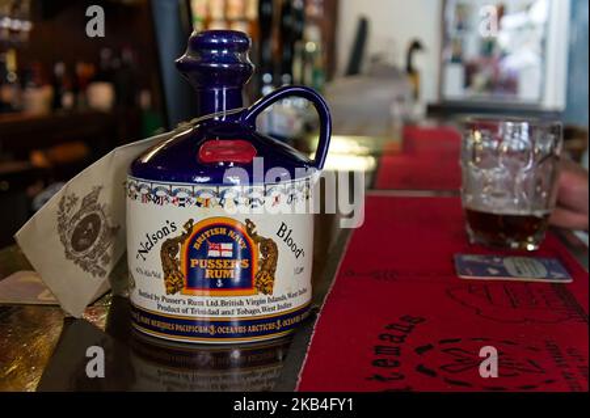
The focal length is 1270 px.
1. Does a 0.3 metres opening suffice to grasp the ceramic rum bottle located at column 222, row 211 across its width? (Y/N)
Y
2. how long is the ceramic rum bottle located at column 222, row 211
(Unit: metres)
0.223 metres
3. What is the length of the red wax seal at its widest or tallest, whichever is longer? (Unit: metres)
0.039 metres
